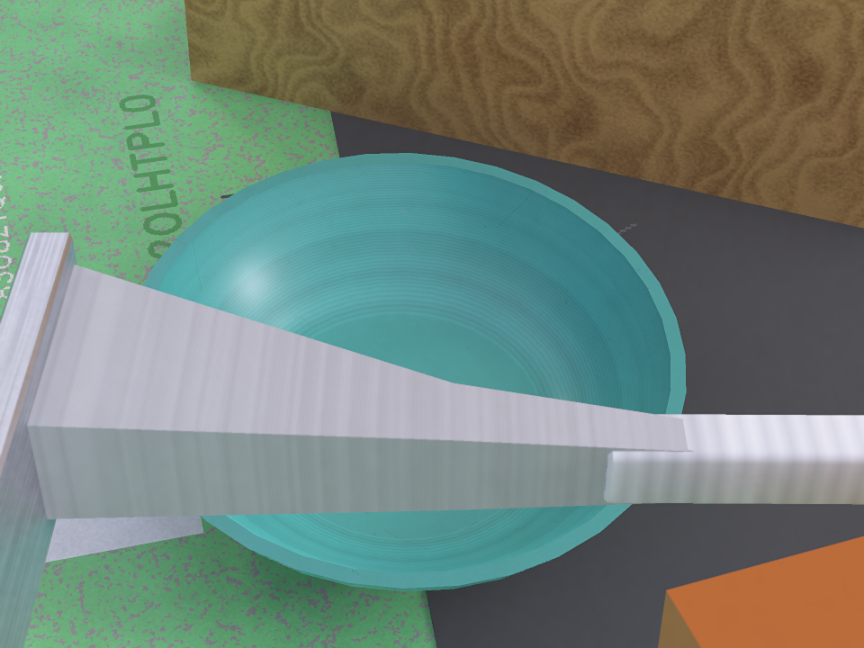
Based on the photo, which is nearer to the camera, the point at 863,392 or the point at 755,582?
the point at 755,582

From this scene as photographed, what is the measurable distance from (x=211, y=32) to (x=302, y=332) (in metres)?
0.090

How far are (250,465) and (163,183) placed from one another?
20.0 cm

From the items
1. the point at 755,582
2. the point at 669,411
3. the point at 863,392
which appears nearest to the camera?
the point at 755,582

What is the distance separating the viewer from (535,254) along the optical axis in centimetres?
34.7

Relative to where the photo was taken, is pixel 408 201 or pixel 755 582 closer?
pixel 755 582

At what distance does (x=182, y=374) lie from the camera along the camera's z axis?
0.197m

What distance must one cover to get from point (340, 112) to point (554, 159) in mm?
55

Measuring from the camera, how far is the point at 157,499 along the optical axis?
0.196 m

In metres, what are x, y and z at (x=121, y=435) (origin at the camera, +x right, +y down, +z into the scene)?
(-0.037, 0.013, 0.189)

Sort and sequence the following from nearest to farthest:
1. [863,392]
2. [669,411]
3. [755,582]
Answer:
[755,582] < [669,411] < [863,392]

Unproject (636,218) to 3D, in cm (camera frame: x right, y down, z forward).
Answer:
(4.9, -2.5, 38.0)

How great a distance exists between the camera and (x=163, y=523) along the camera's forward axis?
319 millimetres

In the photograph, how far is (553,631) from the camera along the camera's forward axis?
1.005 feet

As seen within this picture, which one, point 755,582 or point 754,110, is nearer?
point 755,582

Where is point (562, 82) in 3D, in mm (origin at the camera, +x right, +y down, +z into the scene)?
(31, -56, 373)

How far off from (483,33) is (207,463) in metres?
0.199

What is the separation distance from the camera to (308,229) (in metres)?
0.348

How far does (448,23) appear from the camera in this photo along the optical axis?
0.369 m

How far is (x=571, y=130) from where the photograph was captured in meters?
0.383

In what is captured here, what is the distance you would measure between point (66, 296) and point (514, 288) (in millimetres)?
156

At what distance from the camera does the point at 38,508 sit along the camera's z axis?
0.636 feet

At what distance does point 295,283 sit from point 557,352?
0.059 metres
